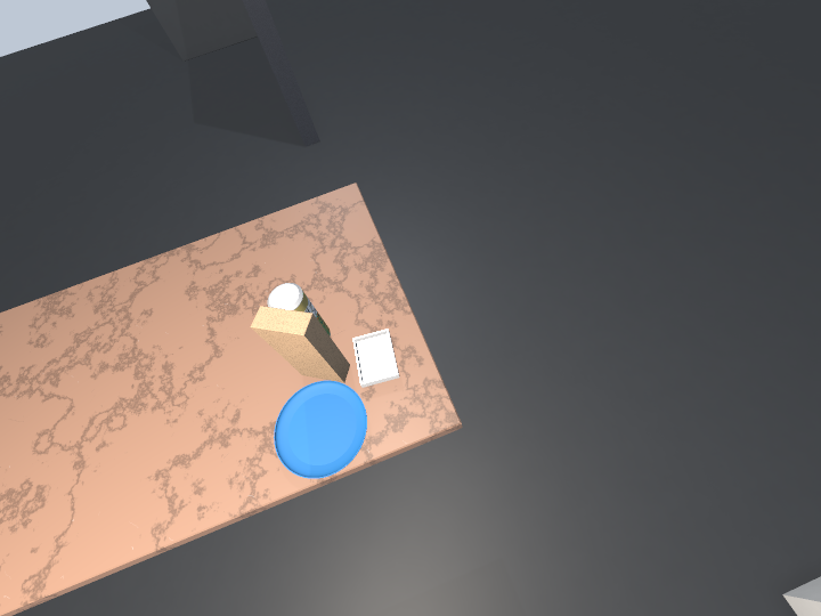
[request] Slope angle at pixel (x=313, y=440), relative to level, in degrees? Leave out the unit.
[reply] 0
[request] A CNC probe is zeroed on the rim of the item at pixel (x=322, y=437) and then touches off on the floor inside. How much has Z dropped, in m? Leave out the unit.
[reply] 0.009
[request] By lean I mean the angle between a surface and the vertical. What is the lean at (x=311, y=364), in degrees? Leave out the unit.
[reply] 0
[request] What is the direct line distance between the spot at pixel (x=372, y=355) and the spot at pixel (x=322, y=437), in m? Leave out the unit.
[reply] 0.146
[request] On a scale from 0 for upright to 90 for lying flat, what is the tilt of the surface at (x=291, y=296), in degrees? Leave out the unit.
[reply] 89
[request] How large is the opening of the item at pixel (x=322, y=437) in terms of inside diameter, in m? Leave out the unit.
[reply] 0.141
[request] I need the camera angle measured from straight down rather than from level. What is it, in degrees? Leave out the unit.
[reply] 31
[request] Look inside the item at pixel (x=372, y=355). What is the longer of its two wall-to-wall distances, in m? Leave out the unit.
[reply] 0.077
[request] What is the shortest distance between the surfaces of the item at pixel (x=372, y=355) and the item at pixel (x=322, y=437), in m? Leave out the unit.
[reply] 0.012
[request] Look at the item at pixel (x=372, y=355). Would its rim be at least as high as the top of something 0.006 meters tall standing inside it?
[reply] yes
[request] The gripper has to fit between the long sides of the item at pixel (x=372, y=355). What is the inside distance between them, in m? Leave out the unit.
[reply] 0.055
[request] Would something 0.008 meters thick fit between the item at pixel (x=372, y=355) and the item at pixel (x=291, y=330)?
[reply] yes
